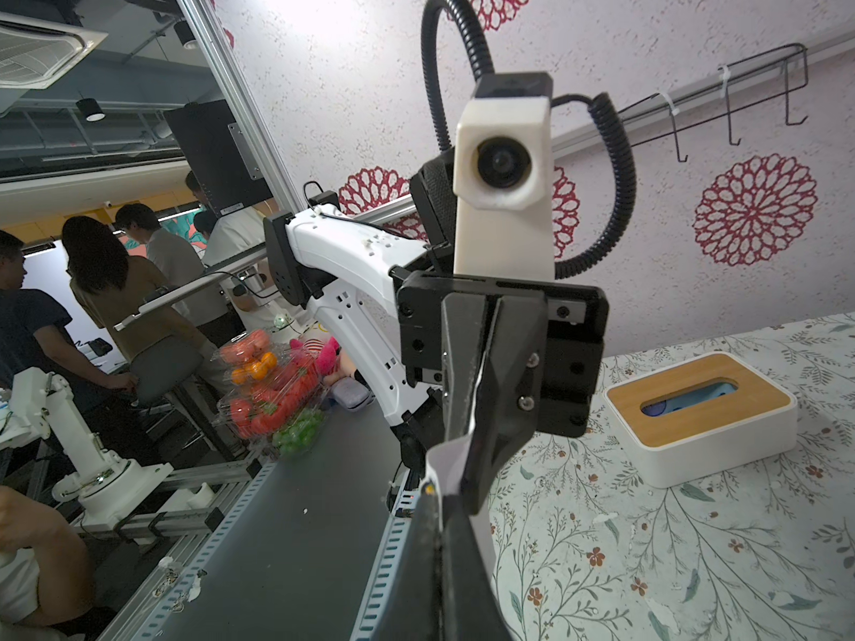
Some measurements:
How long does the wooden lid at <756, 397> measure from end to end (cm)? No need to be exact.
17 cm.

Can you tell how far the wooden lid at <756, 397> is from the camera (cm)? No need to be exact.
42 cm.

